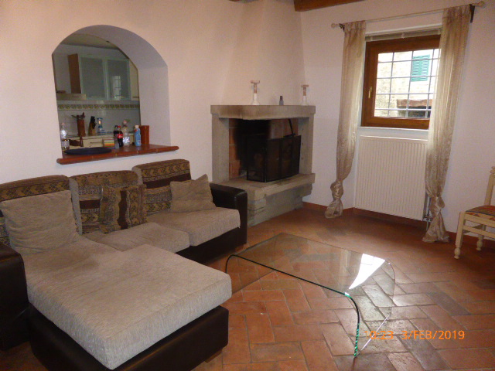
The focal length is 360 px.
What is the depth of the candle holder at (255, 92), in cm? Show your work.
Edge pixels: (255, 80), (255, 105)
Real size ~ 27.3 cm
Size in the image = 105 - 80 = 25 px
Distance from the camera = focal length * real size / size in the image = 360 * 27.3 / 25 = 393.1 cm
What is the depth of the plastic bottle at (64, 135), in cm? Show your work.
Edge pixels: (62, 122), (65, 150)
Real size ~ 25.9 cm
Size in the image = sqrt((65 - 62)**2 + (150 - 122)**2) = 28 px
Distance from the camera = focal length * real size / size in the image = 360 * 25.9 / 28 = 333.0 cm
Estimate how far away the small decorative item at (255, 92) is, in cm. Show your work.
Edge pixels: (255, 80), (255, 105)
Real size ~ 27.1 cm
Size in the image = 105 - 80 = 25 px
Distance from the camera = focal length * real size / size in the image = 360 * 27.1 / 25 = 390.2 cm
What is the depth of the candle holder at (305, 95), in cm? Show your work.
Edge pixels: (304, 84), (304, 105)
Real size ~ 27.7 cm
Size in the image = 105 - 84 = 21 px
Distance from the camera = focal length * real size / size in the image = 360 * 27.7 / 21 = 474.9 cm
